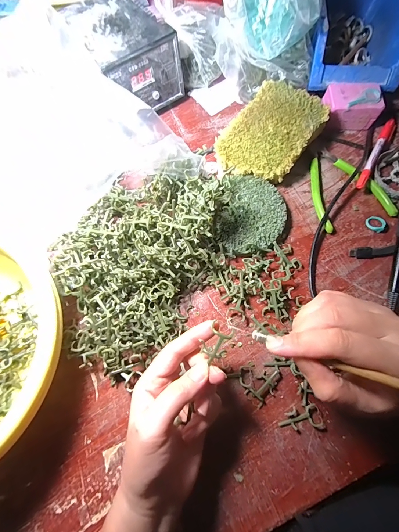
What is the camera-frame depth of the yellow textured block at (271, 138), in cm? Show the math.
Edges: (303, 89), (236, 174)
True size across the view ≈ 13.8 cm
Size in pixels = √((303 - 236)² + (174 - 89)²) = 108 px
Focal length ≈ 260 px
Distance = focal length · true size / size in pixels = 260 · 13.8 / 108 = 33.2 cm
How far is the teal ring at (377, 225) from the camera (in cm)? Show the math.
Edges: (365, 225), (387, 225)
True size across the view ≈ 2.8 cm
Size in pixels = 387 - 365 = 22 px
Distance = focal length · true size / size in pixels = 260 · 2.8 / 22 = 33.1 cm
